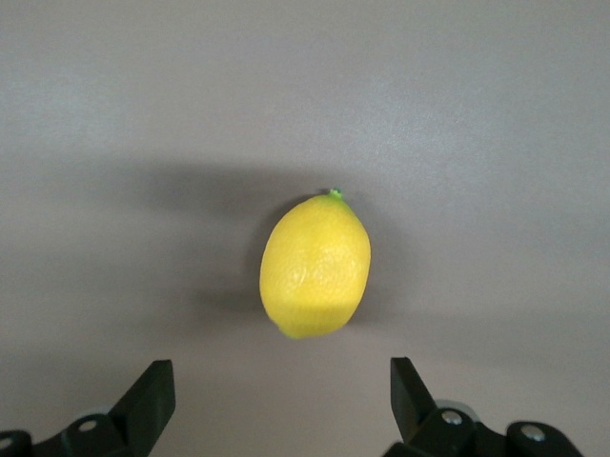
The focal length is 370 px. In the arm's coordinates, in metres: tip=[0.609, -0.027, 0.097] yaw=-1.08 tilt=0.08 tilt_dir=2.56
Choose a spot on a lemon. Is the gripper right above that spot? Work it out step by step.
Lemon: pixel (315, 267)
Where the gripper would land: (294, 316)
Error right in the picture ≈ 0.012 m
Error up in the picture ≈ 0.030 m
Picture right, in the arm's axes = (cos(yaw), sin(yaw)) = (cos(-1.08), sin(-1.08)) = (0.471, -0.882)
Picture up, in the arm's axes = (-sin(yaw), cos(yaw)) = (0.882, 0.471)
Move = error right × picture right + error up × picture up = 0.012 × (0.471, -0.882) + 0.030 × (0.882, 0.471) = (0.032, 0.004) m
New position = tip + move = (0.609, -0.027) + (0.032, 0.004) = (0.641, -0.023) m
Distance to move = √(0.032² + 0.004²) = 0.032 m
Lined up (within 0.02 m)? 0.032 ≥ 0.02, so no
